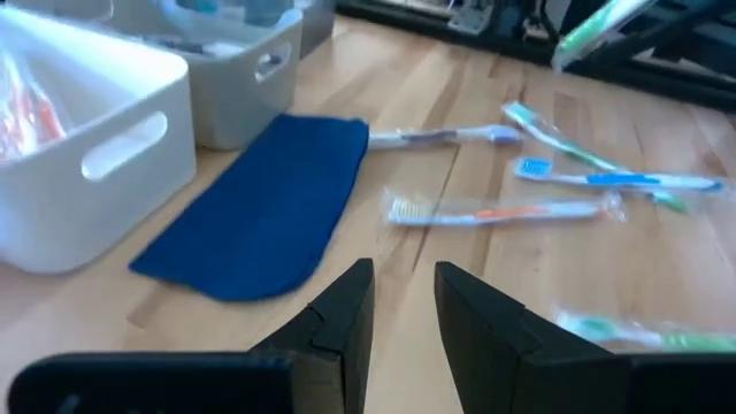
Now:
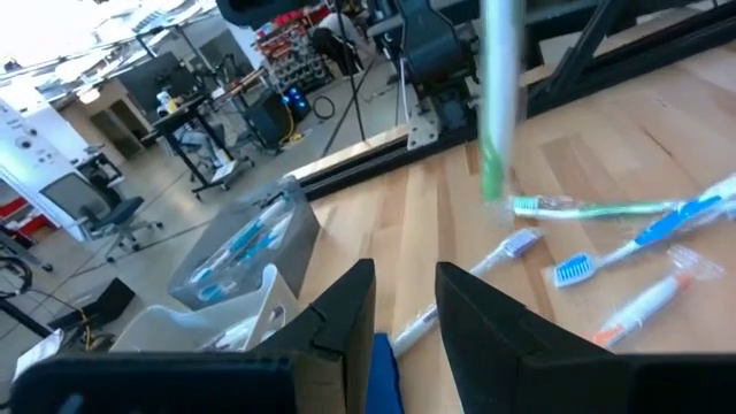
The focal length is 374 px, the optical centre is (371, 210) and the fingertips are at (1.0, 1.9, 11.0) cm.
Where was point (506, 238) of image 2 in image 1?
[495, 125]
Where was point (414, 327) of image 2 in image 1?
[390, 136]
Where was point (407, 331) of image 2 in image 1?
[384, 135]
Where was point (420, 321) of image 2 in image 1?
[397, 136]
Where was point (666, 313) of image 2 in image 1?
[577, 221]
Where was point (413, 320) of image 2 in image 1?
[391, 131]
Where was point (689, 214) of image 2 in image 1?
[633, 181]
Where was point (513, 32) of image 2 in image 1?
out of view
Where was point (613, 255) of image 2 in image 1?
[565, 177]
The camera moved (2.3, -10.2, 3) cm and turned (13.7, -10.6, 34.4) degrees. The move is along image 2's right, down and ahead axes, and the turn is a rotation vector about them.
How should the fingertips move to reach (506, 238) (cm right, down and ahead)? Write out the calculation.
Same point in image 1: (495, 125)
Lens distortion: small
Corrected for the turn = (495, 125) rotated by (-13.7, 10.6, -34.4) degrees = (518, 132)
Shift in y = 132 − 238 = -106 px
Pixels from centre = 132 − 210 = -78 px
Depth = (focal length × move down − pixels from centre × move ahead) ÷ shift = (374 × (-10.2) − (-78) × 3) ÷ (-106) = (-3814.8 − (-234)) ÷ (-106) = -3580.8 ÷ (-106) = 33.8 cm
Right of the camera = (x − centre x) × depth ÷ focal length = (506 − 371) × 33.8 ÷ 374 = 12.2 cm
Down from the camera = (y − centre y) × depth ÷ focal length = (238 − 210) × 33.8 ÷ 374 = 2.5 cm
From the fingertips = (right, down, depth) − fingertips = (12.2, 2.5, 33.8) − (1.0, 1.9, 11.0) = (11.2, 0.6, 22.8) cm
Between the fingers? no
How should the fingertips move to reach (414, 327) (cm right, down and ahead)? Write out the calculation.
Same point in image 1: (390, 136)
Lens distortion: small
Corrected for the turn = (390, 136) rotated by (-13.7, 10.6, -34.4) degrees = (436, 203)
Shift in y = 203 − 327 = -124 px
Pixels from centre = 203 − 210 = -7 px
Depth = (focal length × move down − pixels from centre × move ahead) ÷ shift = (374 × (-10.2) − (-7) × 3) ÷ (-124) = (-3814.8 − (-21)) ÷ (-124) = -3793.8 ÷ (-124) = 30.6 cm
Right of the camera = (x − centre x) × depth ÷ focal length = (414 − 371) × 30.6 ÷ 374 = 3.5 cm
Down from the camera = (y − centre y) × depth ÷ focal length = (327 − 210) × 30.6 ÷ 374 = 9.6 cm
From the fingertips = (right, down, depth) − fingertips = (3.5, 9.6, 30.6) − (1.0, 1.9, 11.0) = (2.5, 7.7, 19.6) cm
Between the fingers? no
